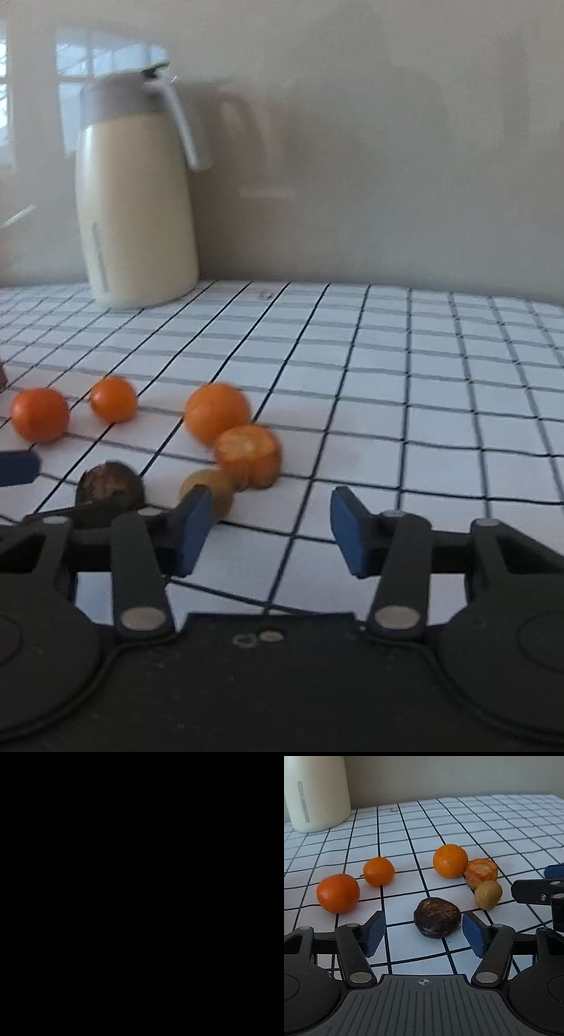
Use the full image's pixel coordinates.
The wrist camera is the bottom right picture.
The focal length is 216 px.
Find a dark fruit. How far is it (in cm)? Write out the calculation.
Position in the image: (437, 918)
Opposite edges: (430, 938), (443, 899)
Span in the image = √((443 − 430)² + (938 − 899)²) = 41 px
True span ≈ 3.4 cm
Depth = focal length × true span / span in the image = 216 × 3.4 / 41 = 17.9 cm
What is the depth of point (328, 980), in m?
0.056
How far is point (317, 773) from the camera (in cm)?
32.3
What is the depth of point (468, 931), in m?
0.122
